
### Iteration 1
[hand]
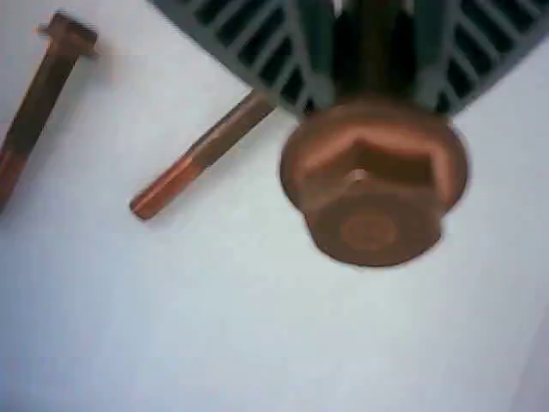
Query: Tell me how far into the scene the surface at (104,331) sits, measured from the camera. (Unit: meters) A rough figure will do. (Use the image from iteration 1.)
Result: 0.29
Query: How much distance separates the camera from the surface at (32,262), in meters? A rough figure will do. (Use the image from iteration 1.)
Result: 0.29

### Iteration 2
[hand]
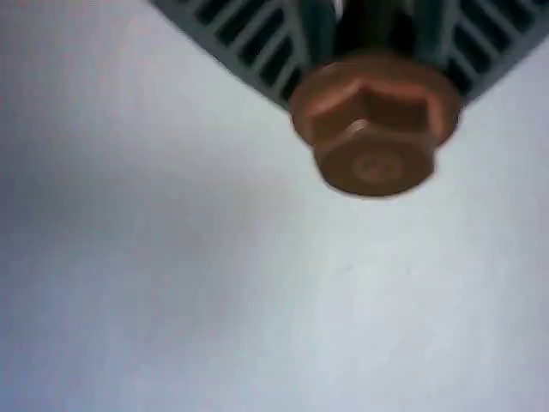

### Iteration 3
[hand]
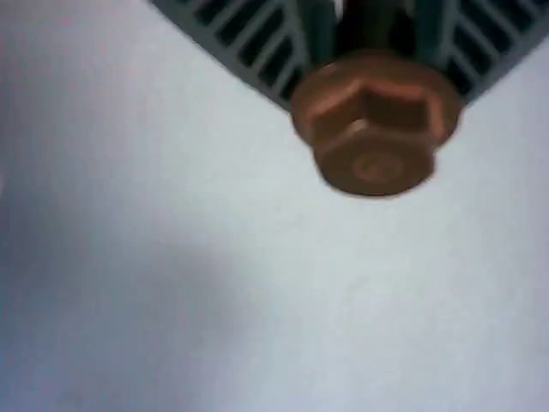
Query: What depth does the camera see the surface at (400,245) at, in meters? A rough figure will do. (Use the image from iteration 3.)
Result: 0.27
